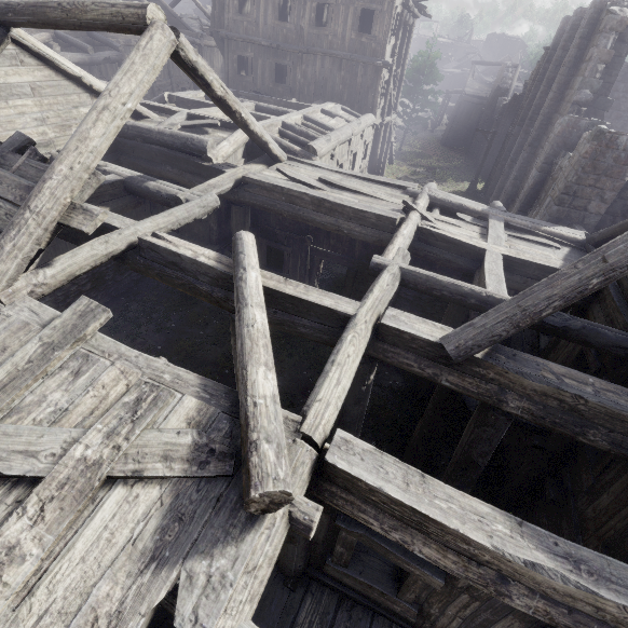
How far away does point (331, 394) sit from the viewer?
402 cm

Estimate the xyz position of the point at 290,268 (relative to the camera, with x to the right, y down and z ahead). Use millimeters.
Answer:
(-901, -1788, 13751)

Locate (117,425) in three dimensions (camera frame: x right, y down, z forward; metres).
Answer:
(-2.00, 1.14, 3.52)

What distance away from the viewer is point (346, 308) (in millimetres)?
5547

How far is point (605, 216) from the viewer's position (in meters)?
10.2

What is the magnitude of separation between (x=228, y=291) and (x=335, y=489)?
3.82 metres

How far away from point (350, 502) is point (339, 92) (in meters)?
21.5

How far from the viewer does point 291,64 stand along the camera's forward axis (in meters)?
19.7

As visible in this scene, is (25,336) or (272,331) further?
(272,331)

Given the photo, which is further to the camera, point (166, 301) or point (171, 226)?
point (166, 301)

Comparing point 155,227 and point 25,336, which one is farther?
point 155,227

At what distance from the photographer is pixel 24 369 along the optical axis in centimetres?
395

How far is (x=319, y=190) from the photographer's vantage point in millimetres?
9560

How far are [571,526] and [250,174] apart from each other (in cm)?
1061

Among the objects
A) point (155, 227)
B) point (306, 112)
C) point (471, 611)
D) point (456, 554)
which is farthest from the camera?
point (306, 112)

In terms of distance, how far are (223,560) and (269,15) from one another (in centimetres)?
2424

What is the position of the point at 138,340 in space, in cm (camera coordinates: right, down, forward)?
(-593, 92, 1181)

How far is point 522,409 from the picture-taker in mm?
4985

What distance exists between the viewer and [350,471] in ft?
11.3

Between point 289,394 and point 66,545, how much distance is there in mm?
8119

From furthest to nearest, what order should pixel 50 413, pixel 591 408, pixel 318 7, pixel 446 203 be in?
pixel 318 7
pixel 446 203
pixel 591 408
pixel 50 413

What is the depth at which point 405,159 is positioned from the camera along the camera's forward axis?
34.3 meters

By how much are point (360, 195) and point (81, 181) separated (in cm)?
653
